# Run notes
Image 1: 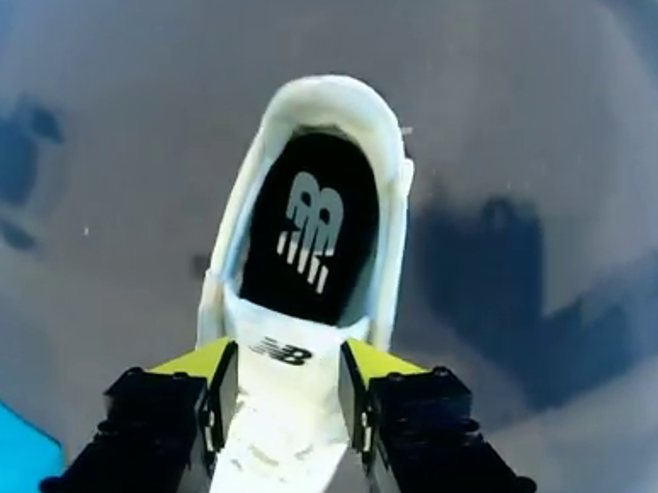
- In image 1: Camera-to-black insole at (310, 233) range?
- The black insole at (310, 233) sits about 18.3 cm away.
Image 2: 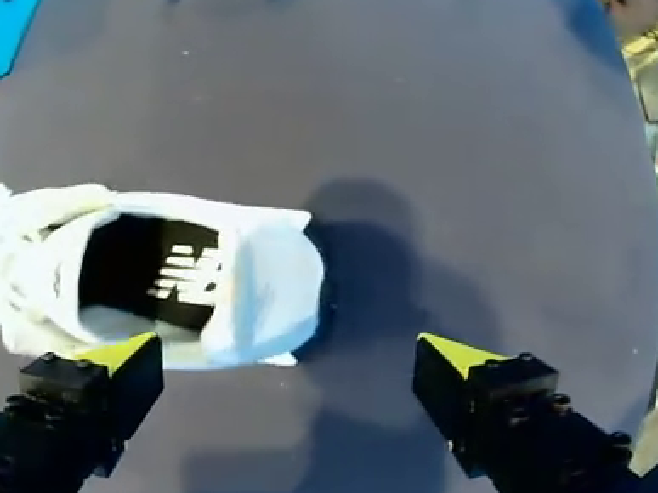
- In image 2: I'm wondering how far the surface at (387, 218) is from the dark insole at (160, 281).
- Around 13.8 cm.
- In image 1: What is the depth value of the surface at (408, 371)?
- 9.2 cm.
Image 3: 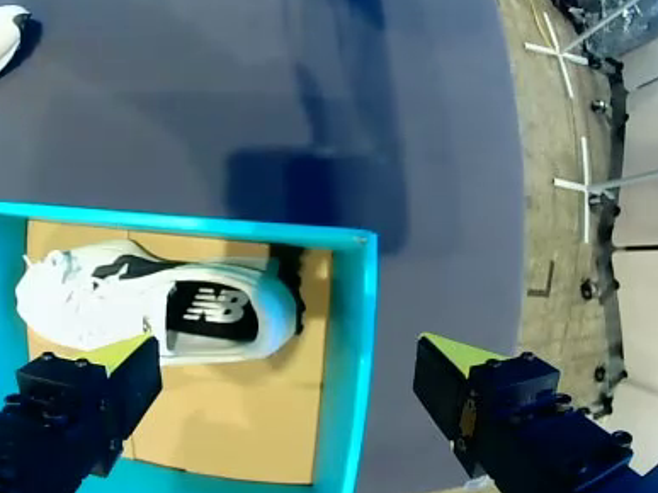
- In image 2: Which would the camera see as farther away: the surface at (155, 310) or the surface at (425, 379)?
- The surface at (155, 310) is the farther one.
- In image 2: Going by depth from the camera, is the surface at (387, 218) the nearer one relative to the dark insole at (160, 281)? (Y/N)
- N
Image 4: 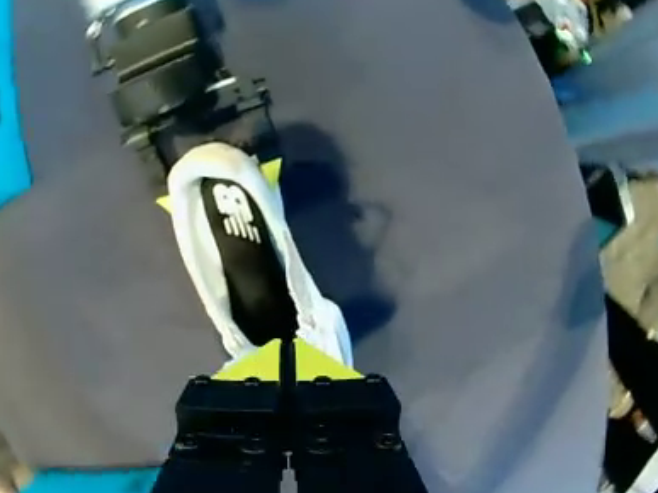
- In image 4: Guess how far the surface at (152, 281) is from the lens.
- About 35.4 cm.
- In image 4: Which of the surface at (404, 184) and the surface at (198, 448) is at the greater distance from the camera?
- The surface at (404, 184) sits farther back.
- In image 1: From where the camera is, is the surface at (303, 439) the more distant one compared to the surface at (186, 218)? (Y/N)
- N
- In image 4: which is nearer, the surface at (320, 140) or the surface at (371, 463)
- The surface at (371, 463), I think.
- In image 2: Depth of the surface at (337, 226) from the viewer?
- Somewhere near 22.0 cm.
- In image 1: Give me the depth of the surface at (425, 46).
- Looks like 20.9 cm.
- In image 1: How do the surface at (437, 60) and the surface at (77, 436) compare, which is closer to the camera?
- the surface at (437, 60)
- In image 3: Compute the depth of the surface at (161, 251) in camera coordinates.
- The surface at (161, 251) sits about 33.7 cm away.
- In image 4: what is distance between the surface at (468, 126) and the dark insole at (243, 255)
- Roughly 27.2 cm in a straight line.
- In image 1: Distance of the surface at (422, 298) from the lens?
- 22.9 cm or so.
